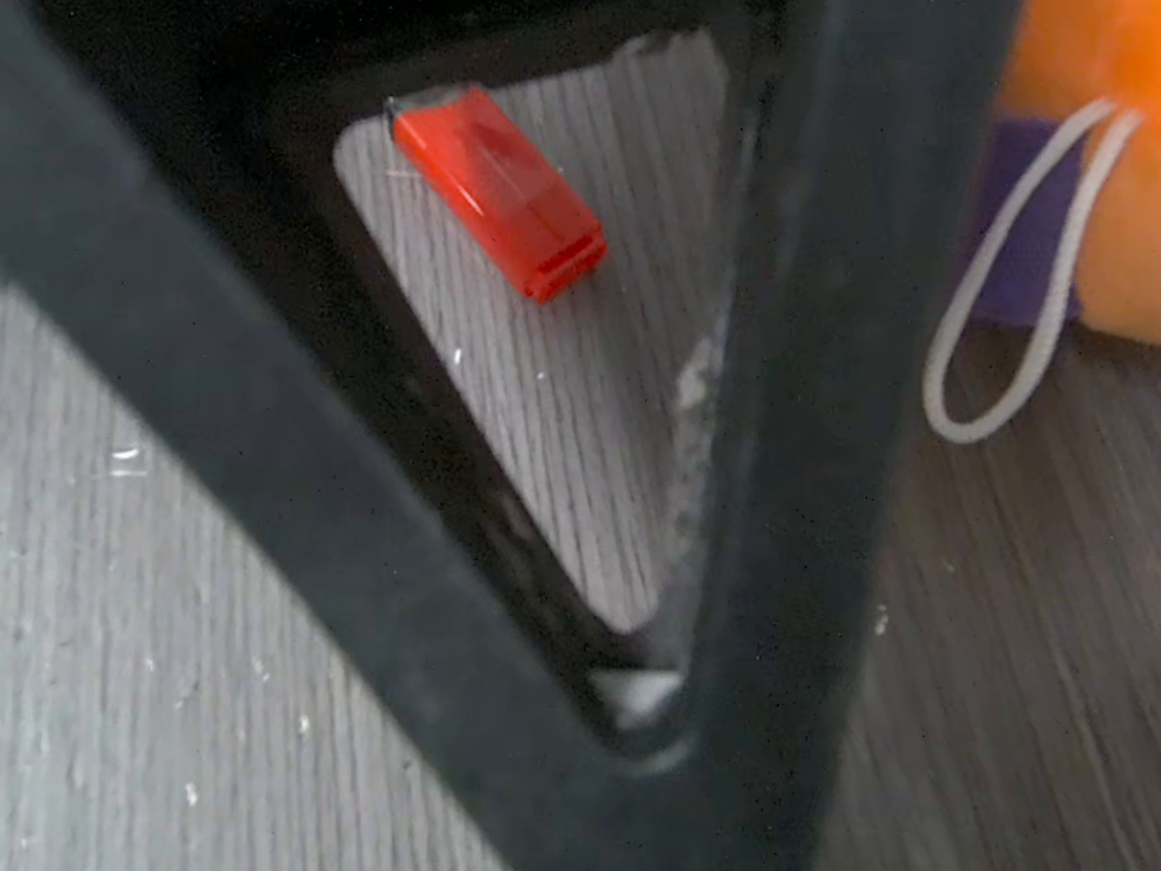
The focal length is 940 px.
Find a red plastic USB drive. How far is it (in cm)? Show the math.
Location: (516, 197)
Edges: (459, 217), (536, 151)
Size in the image = sqrt((536 - 459)**2 + (217 - 151)**2) = 101 px
Physical size ~ 1.7 cm
Depth = focal length * physical size / size in the image = 940 * 1.7 / 101 = 15.8 cm
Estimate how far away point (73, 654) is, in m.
0.125
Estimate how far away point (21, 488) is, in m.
0.133
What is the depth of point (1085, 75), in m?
0.115
